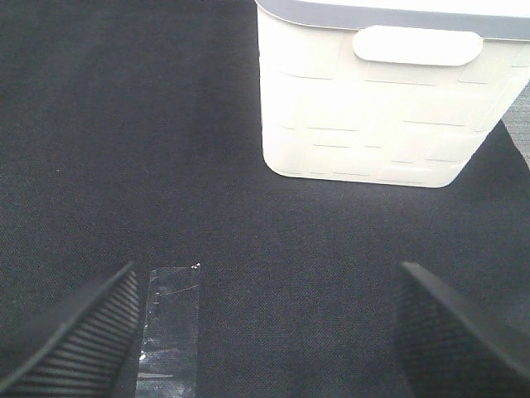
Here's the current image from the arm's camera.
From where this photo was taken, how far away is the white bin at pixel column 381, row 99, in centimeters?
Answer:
35 cm
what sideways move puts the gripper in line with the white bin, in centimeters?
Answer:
Right: 10 cm
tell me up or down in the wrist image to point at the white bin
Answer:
Up
